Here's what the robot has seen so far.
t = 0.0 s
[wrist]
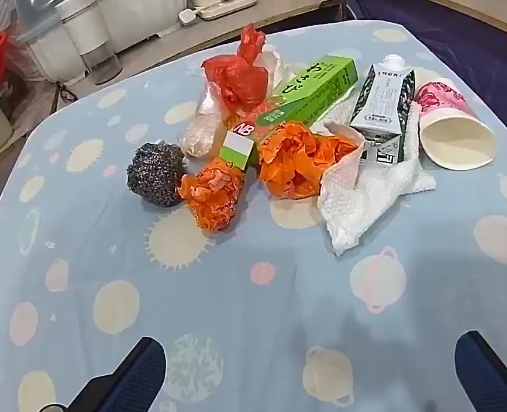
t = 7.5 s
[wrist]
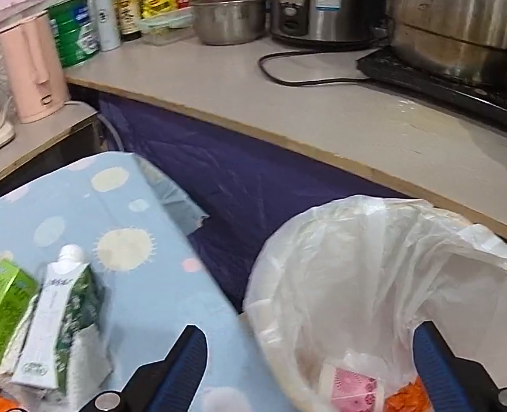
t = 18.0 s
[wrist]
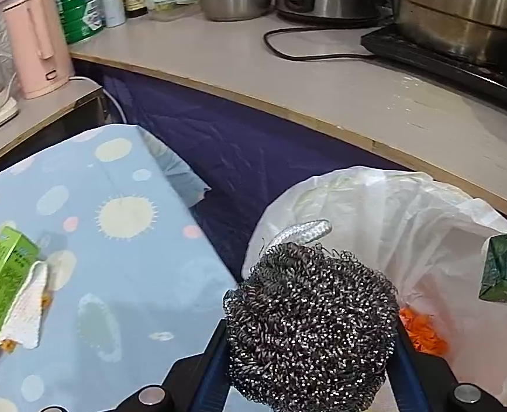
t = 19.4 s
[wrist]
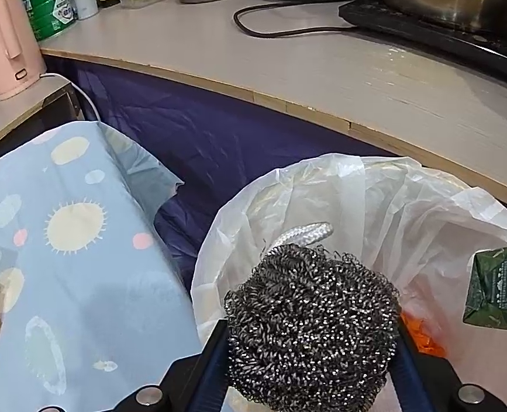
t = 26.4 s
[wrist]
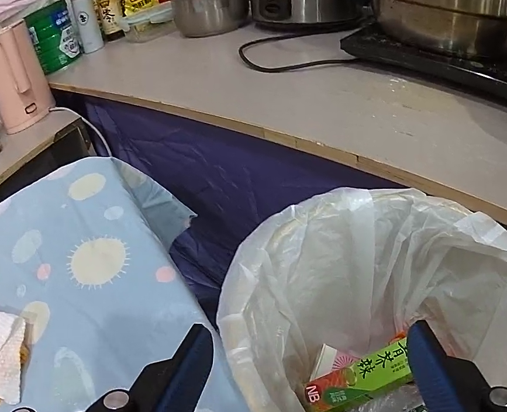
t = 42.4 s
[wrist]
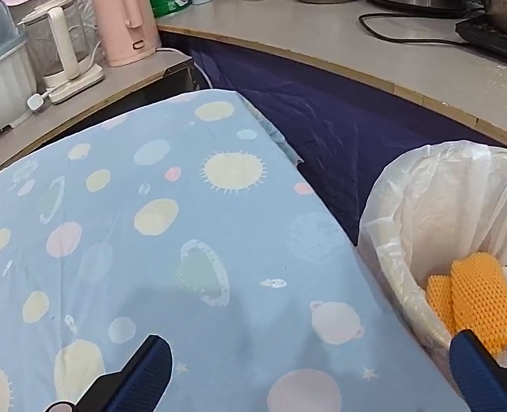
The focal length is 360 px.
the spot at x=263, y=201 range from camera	34cm
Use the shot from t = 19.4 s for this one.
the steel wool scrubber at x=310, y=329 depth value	9cm
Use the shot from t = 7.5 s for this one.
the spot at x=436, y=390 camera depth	8cm
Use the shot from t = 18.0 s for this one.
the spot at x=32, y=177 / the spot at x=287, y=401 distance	46cm
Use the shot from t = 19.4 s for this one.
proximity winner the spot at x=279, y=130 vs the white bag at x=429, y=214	the white bag at x=429, y=214
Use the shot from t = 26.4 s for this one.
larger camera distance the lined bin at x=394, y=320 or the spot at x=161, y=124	the spot at x=161, y=124
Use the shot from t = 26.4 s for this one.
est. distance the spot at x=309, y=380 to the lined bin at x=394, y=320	12cm
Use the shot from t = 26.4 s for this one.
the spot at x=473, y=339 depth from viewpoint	29cm
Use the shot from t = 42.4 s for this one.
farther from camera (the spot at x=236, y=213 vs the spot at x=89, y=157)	the spot at x=89, y=157
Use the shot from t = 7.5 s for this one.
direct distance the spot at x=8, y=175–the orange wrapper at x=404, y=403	76cm
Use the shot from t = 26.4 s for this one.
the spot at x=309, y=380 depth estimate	37cm
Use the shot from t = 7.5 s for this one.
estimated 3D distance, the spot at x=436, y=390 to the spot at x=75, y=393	22cm
